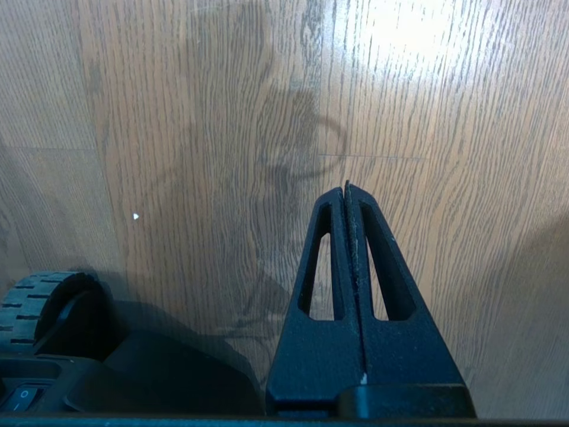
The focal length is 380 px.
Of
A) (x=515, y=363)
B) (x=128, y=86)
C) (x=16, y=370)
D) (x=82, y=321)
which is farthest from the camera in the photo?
(x=515, y=363)

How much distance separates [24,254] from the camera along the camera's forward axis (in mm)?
524

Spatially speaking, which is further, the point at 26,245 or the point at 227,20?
the point at 26,245

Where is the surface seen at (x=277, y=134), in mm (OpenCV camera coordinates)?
(-8, -88, 426)

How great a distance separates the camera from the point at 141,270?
1.690 ft

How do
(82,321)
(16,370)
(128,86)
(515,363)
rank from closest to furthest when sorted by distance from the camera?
1. (16,370)
2. (128,86)
3. (82,321)
4. (515,363)

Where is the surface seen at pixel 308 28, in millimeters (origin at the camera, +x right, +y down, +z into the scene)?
(24, -186, 380)

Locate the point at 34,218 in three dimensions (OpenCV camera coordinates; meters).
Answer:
(-0.316, 0.006, 0.500)

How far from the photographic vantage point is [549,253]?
0.456 m

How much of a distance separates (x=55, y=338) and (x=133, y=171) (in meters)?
0.200

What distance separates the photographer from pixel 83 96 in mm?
431

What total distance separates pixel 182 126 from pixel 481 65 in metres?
0.328

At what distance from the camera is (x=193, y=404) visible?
428mm

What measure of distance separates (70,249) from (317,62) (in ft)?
1.288

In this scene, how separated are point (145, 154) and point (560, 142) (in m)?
0.473

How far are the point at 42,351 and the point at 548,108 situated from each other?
0.592m

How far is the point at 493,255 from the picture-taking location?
0.461 m

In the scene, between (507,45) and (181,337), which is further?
(181,337)

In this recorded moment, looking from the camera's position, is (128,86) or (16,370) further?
(128,86)

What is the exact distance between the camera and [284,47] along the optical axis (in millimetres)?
390

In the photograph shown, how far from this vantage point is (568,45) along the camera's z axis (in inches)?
14.32

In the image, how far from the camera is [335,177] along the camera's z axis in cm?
43.8

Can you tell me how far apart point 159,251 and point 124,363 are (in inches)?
5.41
